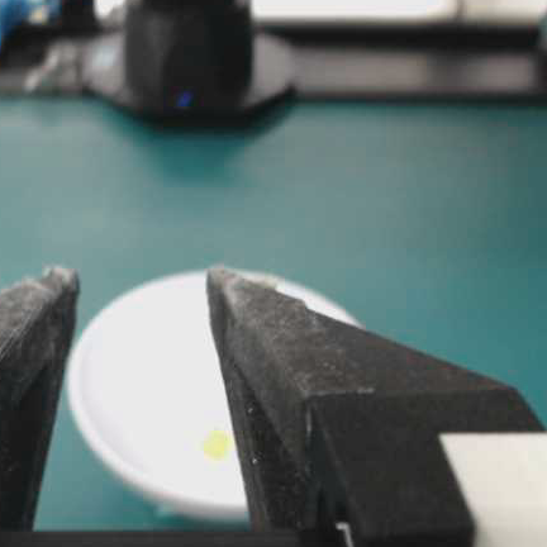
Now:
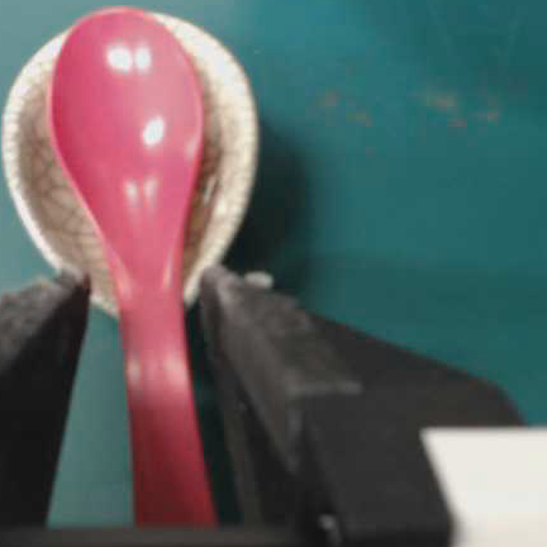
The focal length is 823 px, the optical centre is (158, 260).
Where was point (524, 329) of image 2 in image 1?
out of view
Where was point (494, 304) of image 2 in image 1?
out of view
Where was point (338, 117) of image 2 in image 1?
out of view
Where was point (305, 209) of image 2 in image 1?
out of view
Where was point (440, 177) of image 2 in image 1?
out of view
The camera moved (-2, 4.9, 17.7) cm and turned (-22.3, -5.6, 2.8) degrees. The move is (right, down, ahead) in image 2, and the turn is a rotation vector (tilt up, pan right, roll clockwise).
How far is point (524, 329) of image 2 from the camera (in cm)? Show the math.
Same point in image 1: out of view, so can't triangulate
Estimated depth ≈ 19.5 cm
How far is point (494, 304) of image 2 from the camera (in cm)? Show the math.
Same point in image 1: out of view, so can't triangulate
Estimated depth ≈ 19.8 cm
